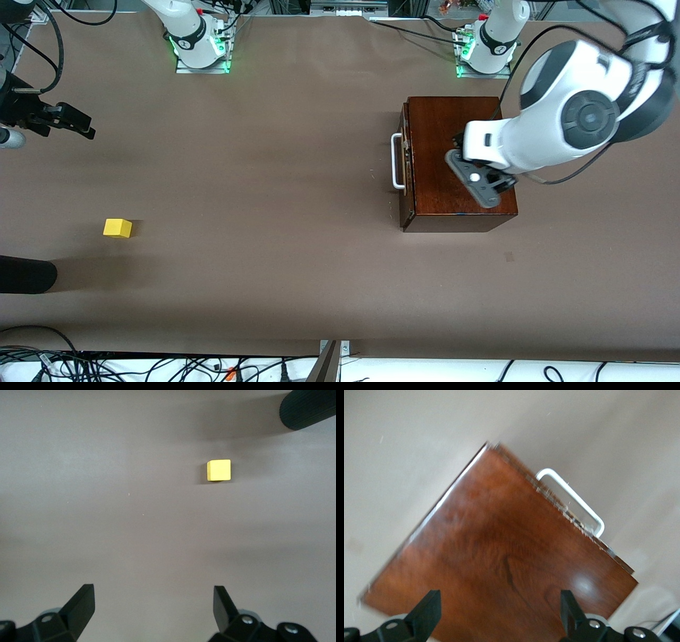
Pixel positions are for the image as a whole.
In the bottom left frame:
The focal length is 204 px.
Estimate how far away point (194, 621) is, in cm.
61.2
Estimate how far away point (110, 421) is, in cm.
52.7
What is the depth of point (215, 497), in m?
0.55
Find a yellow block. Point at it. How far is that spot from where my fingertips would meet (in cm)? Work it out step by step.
Where the fingertips would meet: pixel (155, 590), depth ~ 16.4 cm
Yellow block: pixel (219, 470), depth ~ 49.5 cm
Forward = object depth - fingertip depth = 49.5 - 16.4 = 33.1 cm
Right of the fingertips ~ 13.2 cm
Down from the fingertips ~ -17.4 cm
Total distance = sqrt(forward**2 + right**2 + down**2) = sqrt(33.1**2 + 13.2**2 + (-17.4)**2) = 39.7 cm
